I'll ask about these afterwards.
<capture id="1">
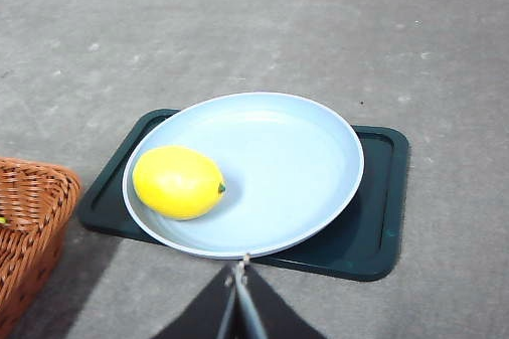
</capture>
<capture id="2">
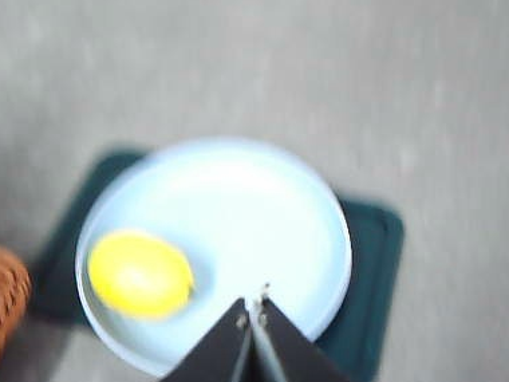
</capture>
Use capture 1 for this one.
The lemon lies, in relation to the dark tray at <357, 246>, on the left side of it in the image.
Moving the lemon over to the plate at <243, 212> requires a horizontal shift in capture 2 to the right.
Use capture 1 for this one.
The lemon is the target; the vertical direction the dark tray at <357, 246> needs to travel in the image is up.
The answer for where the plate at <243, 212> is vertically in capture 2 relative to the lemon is up.
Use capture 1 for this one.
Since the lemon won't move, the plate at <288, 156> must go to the left in the image to meet it.
